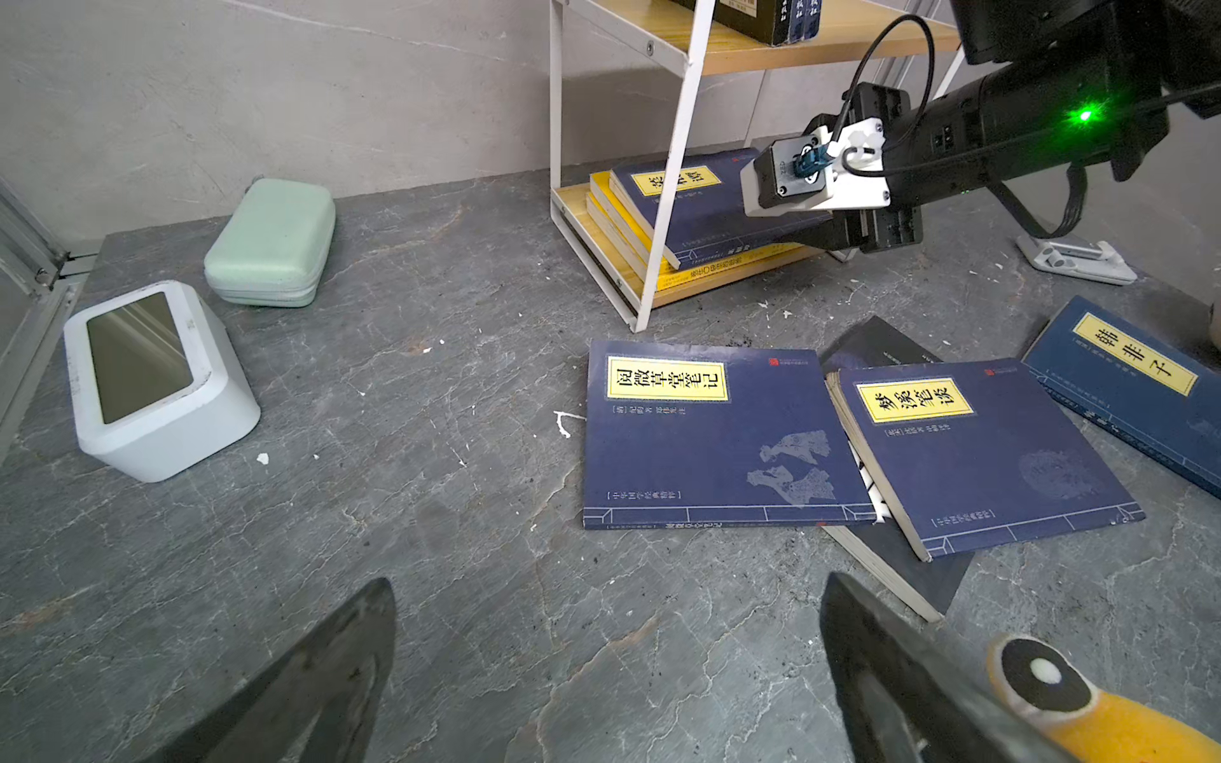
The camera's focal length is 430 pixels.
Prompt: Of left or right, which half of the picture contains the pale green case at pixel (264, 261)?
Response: left

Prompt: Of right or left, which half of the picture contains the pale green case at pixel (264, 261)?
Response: left

